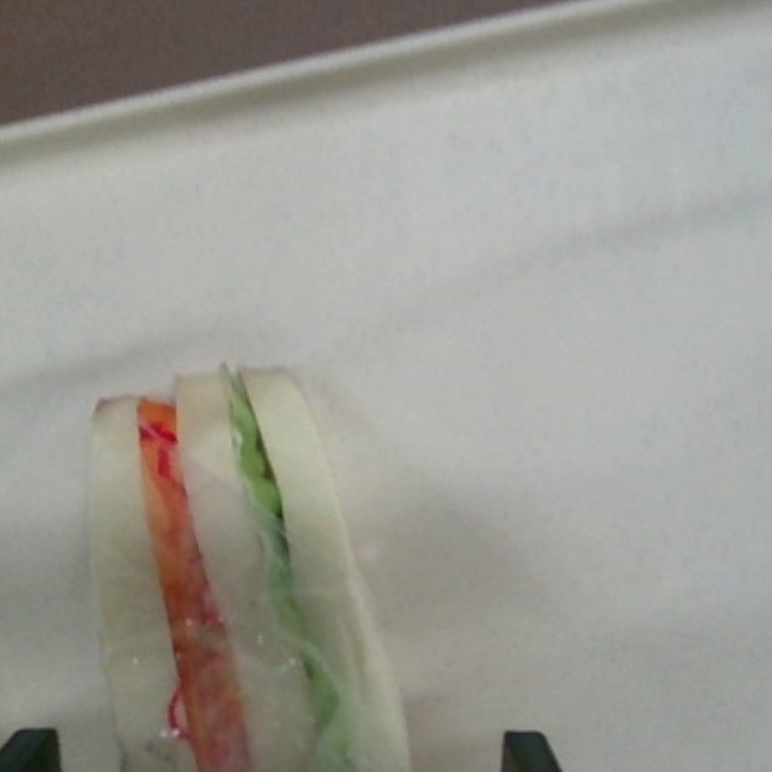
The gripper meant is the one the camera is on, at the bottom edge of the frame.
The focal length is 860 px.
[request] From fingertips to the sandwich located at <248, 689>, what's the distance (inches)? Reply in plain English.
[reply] The straight-line distance between the gripper tips and the sandwich located at <248, 689> is 1.0 in.
